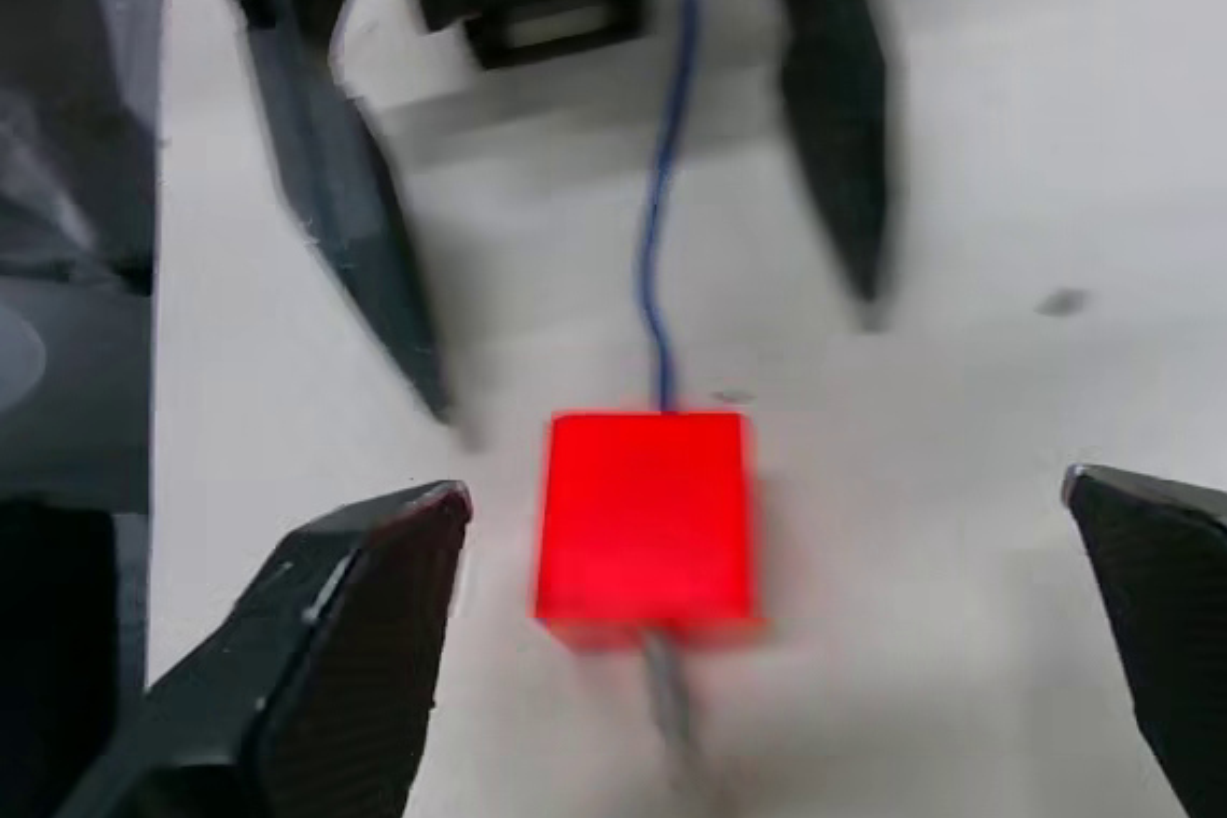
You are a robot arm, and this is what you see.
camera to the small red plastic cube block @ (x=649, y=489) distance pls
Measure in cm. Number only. 11.6
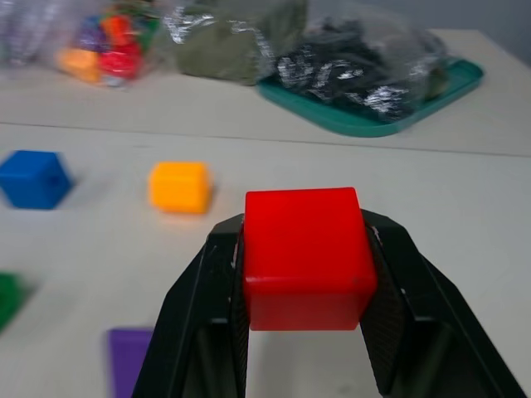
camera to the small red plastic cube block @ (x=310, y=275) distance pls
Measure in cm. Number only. 7.0
